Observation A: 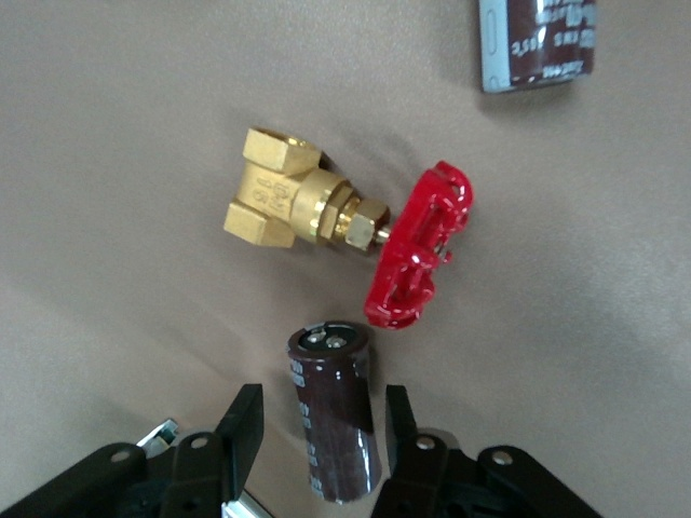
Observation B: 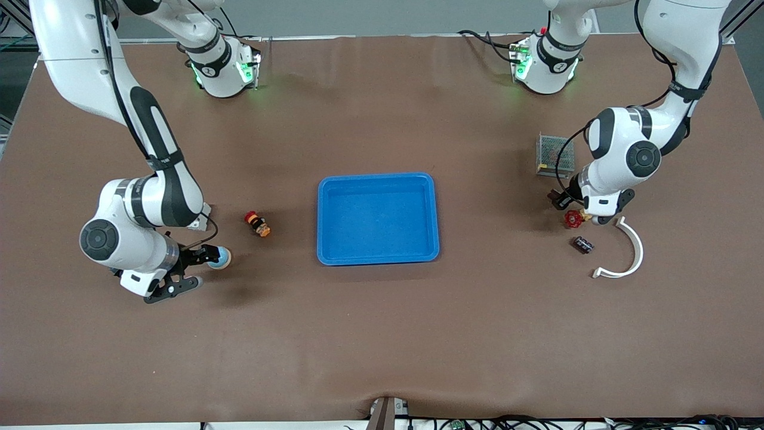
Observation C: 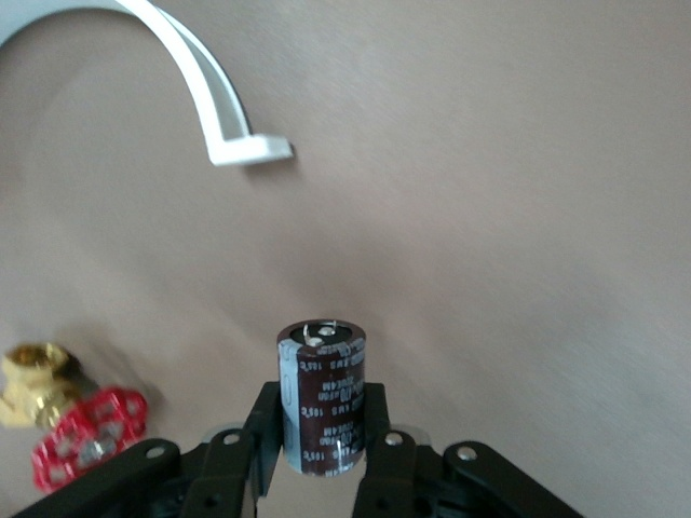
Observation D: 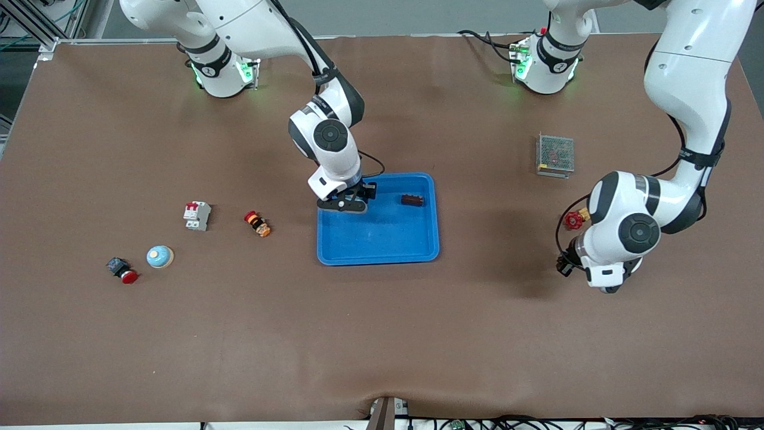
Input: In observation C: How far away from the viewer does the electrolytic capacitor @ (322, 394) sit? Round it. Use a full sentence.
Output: The electrolytic capacitor @ (322, 394) appears at a camera distance of 13 centimetres.
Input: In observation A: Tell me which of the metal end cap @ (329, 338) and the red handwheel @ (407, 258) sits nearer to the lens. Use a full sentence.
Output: Of the metal end cap @ (329, 338) and the red handwheel @ (407, 258), the shallower in depth is the red handwheel.
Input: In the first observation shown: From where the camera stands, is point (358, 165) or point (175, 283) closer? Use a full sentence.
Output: Out of point (358, 165) and point (175, 283), closest to the camera is point (358, 165).
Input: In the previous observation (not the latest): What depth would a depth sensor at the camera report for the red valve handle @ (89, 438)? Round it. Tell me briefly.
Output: The depth of the red valve handle @ (89, 438) is 18 centimetres.
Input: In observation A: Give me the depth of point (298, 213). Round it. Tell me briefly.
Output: Point (298, 213) appears at a camera distance of 13 centimetres.
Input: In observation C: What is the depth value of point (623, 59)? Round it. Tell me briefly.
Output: Point (623, 59) appears at a camera distance of 16 centimetres.
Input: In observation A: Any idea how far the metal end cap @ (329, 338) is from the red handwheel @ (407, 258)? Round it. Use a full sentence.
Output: The real-world distance between the metal end cap @ (329, 338) and the red handwheel @ (407, 258) is approximately 6 centimetres.
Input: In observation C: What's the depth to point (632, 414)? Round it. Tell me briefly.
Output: Point (632, 414) has a depth from the camera of 18 centimetres.
